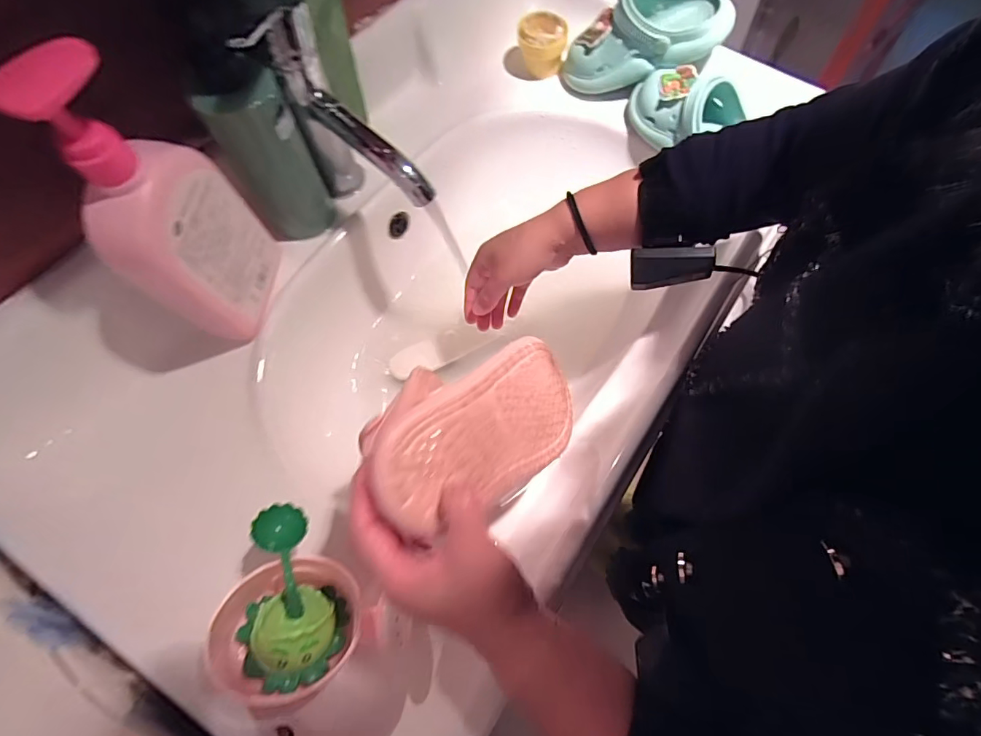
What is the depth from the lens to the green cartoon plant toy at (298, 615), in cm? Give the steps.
Edges: (293, 504), (266, 695)
Real size parallel to the image plane ≈ 13.2 cm
Size in the image = √((293 - 266)² + (695 - 504)²) = 193 px
Focal length ≈ 480 px
Depth = focal length × real size / size in the image = 480 × 13.2 / 193 = 32.8 cm
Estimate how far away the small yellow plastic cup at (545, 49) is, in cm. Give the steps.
Edges: (541, 10), (541, 80)
Real size parallel to the image plane ≈ 8.6 cm
Size in the image = 80 - 10 = 70 px
Depth = focal length × real size / size in the image = 480 × 8.6 / 70 = 59.0 cm
